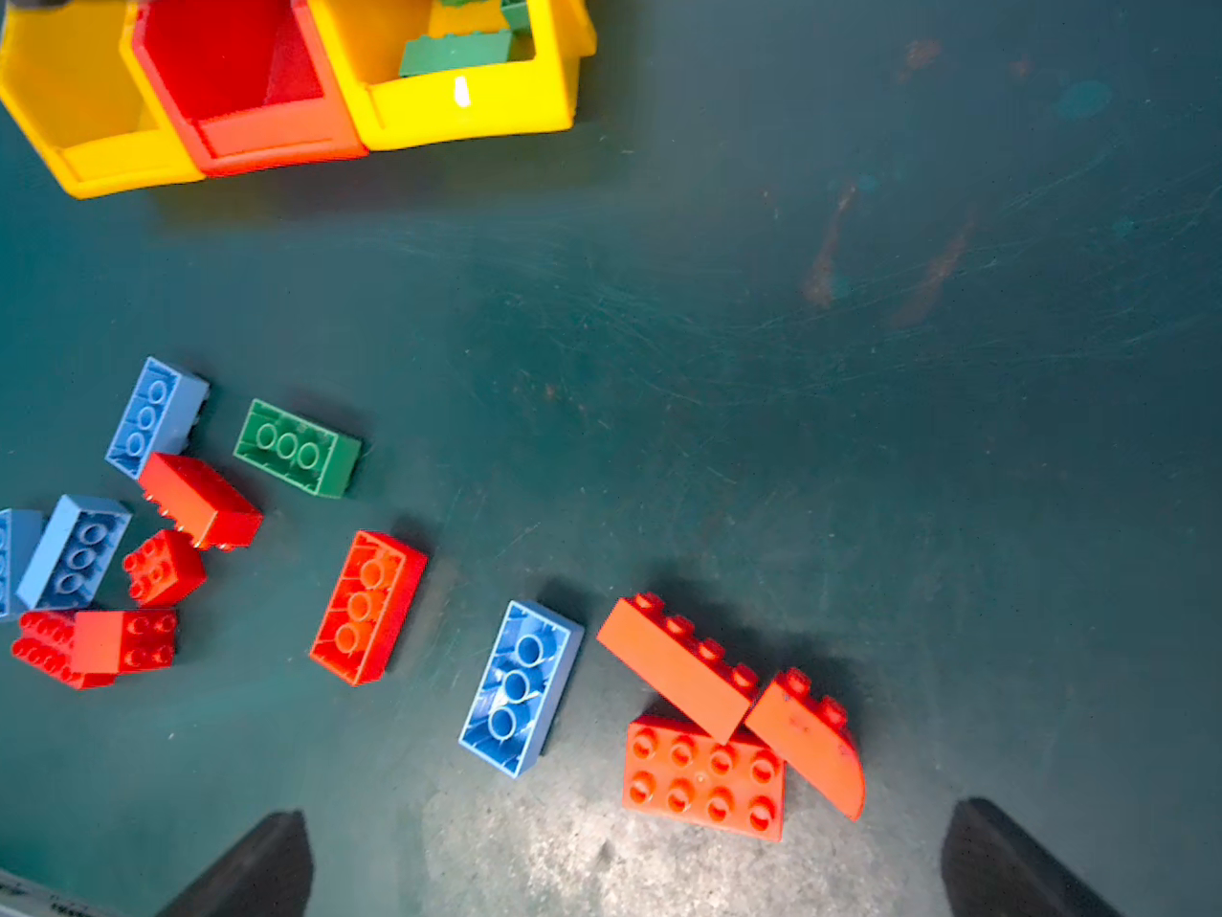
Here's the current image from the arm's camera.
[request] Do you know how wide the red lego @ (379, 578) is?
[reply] ~1.6 in
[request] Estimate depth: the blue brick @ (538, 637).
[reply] ~11.4 in
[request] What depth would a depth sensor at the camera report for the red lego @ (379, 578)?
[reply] ~12.8 in
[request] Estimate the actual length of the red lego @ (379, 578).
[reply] ~2.7 in
